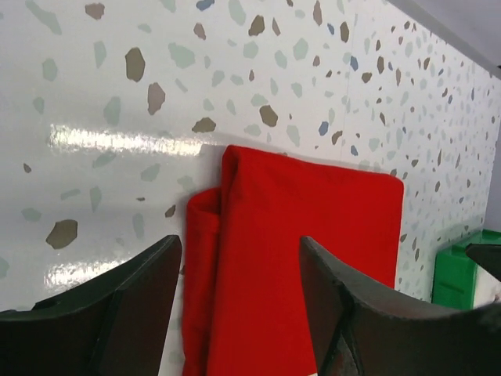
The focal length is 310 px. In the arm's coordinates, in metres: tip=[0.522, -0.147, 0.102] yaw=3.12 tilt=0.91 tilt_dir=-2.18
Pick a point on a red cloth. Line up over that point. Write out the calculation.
Red cloth: at (246, 323)
Where the gripper would land: (171, 211)
Gap right in the image ≈ 0.051 m
Gap up in the image ≈ -0.093 m
Image right, in the arm's axes = (cos(yaw), sin(yaw)) = (cos(3.12), sin(3.12)) = (-1.000, 0.022)
Image up, in the arm's axes = (-sin(yaw), cos(yaw)) = (-0.022, -1.000)
Move = gap right · image right + gap up · image up = 0.051 · (-1.000, 0.022) + (-0.093) · (-0.022, -1.000) = (-0.049, 0.094) m
Goal = tip + move = (0.522, -0.147) + (-0.049, 0.094) = (0.473, -0.053) m
Length of the move = √((-0.049)² + 0.094²) = 0.106 m
Lined up already (within 0.02 m)? 0.106 ≥ 0.02, so no
